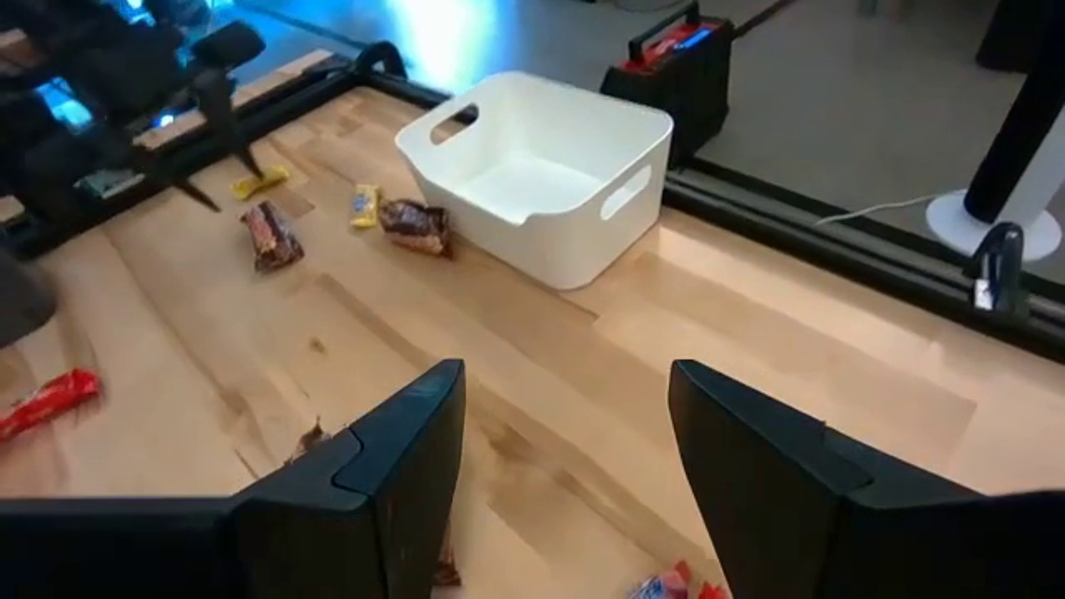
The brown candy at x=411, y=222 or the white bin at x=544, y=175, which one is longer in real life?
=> The white bin.
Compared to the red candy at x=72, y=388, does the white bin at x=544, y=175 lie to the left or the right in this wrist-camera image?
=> Right.
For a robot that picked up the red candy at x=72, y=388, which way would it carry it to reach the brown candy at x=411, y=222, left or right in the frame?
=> Right.
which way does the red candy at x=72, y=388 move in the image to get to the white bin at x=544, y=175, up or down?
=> Up.
